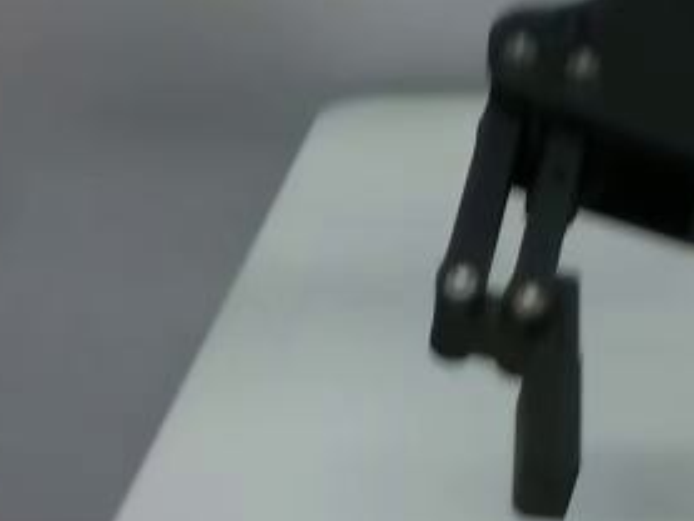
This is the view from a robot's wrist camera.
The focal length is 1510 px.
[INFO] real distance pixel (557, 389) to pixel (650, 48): 6 centimeters
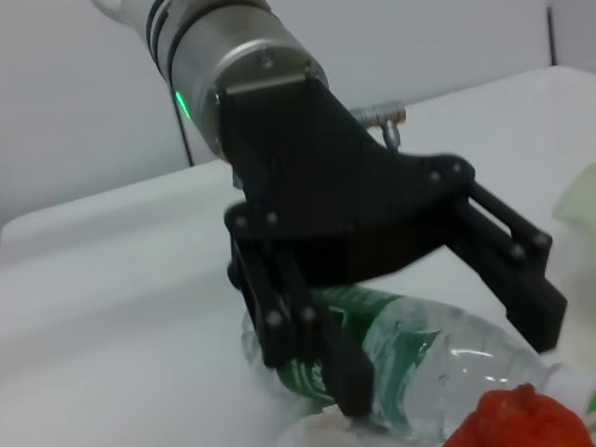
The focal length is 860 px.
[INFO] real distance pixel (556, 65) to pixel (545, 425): 72 centimeters
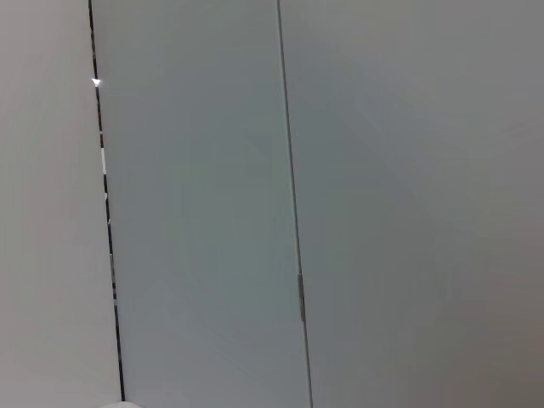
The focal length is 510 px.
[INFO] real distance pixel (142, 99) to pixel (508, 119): 50 centimeters
